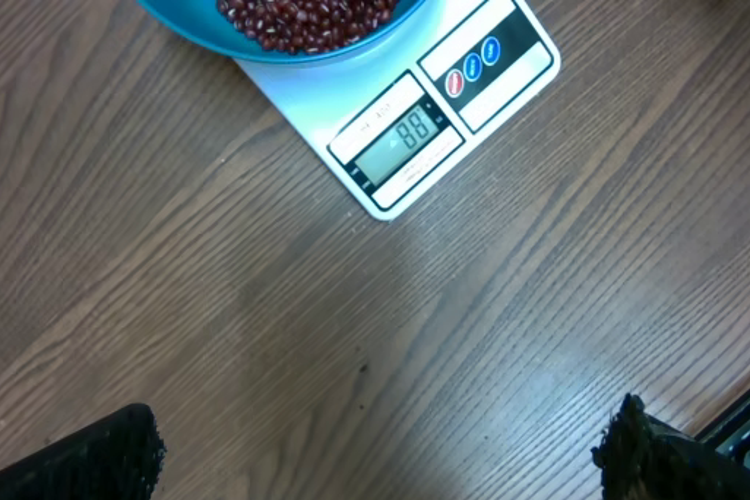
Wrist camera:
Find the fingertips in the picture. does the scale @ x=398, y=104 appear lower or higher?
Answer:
higher
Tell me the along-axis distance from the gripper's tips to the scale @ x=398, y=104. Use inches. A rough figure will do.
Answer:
9
